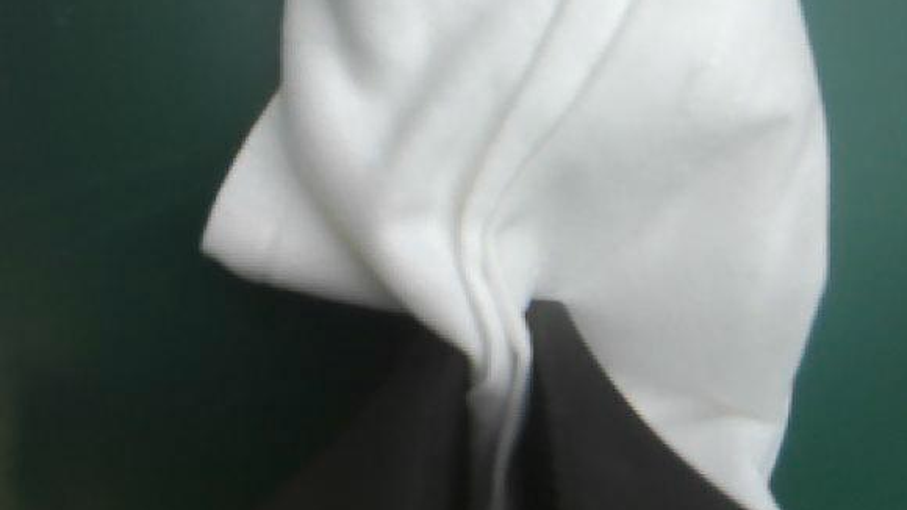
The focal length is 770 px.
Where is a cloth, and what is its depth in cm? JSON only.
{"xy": [548, 94], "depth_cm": 11.8}
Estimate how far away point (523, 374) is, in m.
0.101
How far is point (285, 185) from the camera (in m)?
0.115
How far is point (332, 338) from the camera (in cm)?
12.7
